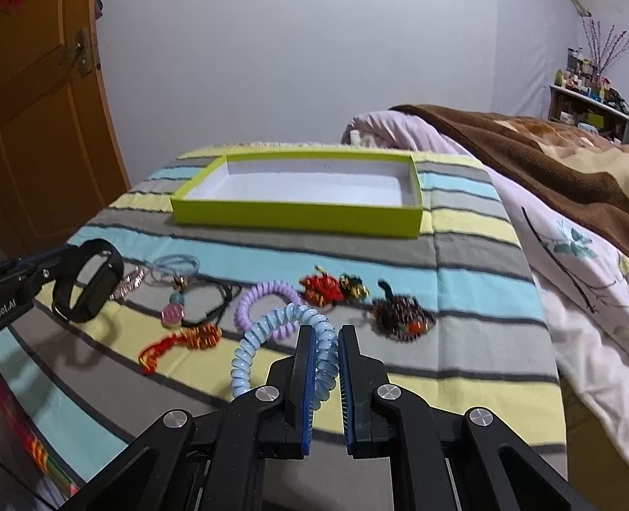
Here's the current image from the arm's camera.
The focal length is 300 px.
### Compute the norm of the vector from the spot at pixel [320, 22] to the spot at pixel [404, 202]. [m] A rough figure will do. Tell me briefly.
Roughly 1.23 meters in a straight line.

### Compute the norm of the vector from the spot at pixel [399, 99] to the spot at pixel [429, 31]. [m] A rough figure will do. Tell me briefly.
Roughly 0.45 meters in a straight line.

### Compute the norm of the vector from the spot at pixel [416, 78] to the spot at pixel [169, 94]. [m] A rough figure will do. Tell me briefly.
Roughly 1.22 meters in a straight line.

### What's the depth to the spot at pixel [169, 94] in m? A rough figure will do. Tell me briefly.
Maybe 1.10 meters.

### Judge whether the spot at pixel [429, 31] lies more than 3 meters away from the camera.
no

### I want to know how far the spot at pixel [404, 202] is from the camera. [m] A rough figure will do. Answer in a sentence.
The depth is 0.33 meters.

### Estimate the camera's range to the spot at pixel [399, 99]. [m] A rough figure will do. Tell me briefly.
About 1.36 meters from the camera.

